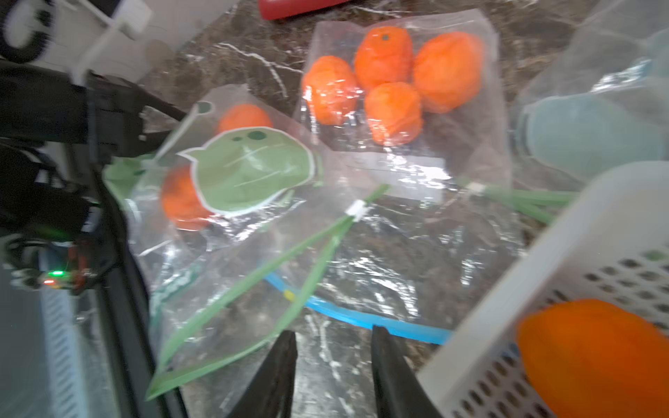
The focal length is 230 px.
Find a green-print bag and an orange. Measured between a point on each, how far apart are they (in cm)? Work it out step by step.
Green-print bag: at (245, 201), depth ≈ 21.5 cm
Orange: at (449, 58), depth ≈ 23.3 cm
Offset in the image plane ≈ 23.8 cm
Depth offset = 23.3 − 21.5 = 1.8 cm
Straight-line distance = √(offset in the image plane² + depth offset²) = √(23.8² + 1.8²) = 23.9 cm
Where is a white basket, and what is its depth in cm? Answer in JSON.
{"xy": [600, 256], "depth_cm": 15.7}
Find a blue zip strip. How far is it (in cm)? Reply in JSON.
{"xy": [421, 333], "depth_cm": 20.7}
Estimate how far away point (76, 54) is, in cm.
19.6
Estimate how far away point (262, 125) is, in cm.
25.5
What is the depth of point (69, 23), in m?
0.188
